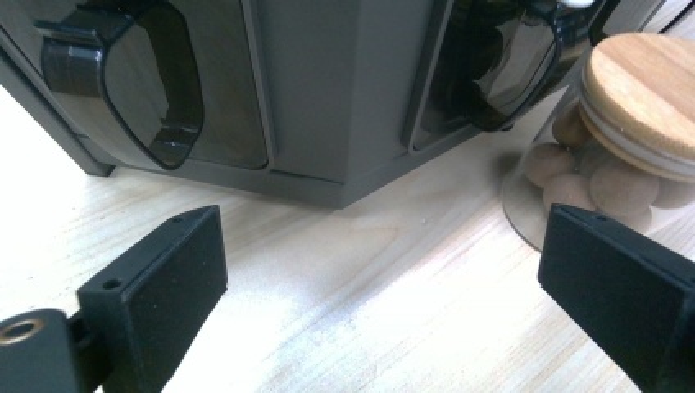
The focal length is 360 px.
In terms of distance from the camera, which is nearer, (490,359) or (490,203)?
(490,359)

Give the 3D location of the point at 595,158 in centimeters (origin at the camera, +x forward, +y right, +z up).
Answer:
(12.6, 8.9, 1.4)

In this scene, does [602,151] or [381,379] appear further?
[381,379]

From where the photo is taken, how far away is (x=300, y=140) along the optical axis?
123 mm

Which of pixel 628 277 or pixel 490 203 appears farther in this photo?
pixel 490 203

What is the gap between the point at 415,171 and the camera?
0.681 ft

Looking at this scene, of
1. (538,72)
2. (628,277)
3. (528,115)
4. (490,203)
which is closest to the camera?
(628,277)

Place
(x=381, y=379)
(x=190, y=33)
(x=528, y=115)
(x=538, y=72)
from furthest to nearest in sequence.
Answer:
(x=528, y=115), (x=381, y=379), (x=538, y=72), (x=190, y=33)

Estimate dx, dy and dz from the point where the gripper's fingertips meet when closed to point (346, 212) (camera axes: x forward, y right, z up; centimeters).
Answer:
(7.5, -1.0, -0.1)

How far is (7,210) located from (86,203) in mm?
36

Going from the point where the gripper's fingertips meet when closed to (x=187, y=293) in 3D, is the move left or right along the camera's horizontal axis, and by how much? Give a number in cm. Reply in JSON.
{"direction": "left", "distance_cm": 4.4}

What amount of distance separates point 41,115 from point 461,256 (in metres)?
0.196

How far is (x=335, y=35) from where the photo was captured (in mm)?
88

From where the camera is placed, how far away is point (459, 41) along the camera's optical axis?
124mm

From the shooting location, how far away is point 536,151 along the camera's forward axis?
0.155 m

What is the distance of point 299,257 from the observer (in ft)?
0.566

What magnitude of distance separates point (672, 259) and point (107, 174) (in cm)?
22.8

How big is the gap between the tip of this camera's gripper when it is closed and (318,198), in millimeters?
44

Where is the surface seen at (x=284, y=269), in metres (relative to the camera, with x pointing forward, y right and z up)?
(0.168, -0.030, -0.034)

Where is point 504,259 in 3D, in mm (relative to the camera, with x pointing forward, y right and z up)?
(179, 79, -32)

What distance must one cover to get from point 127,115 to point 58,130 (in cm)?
8.5

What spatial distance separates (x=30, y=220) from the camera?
174 millimetres

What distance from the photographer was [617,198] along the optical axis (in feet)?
0.409

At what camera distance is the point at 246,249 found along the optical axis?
17.3cm

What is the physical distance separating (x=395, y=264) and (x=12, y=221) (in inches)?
7.42

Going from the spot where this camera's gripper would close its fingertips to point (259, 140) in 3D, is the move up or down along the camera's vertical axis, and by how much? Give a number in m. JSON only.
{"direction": "up", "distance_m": 0.027}
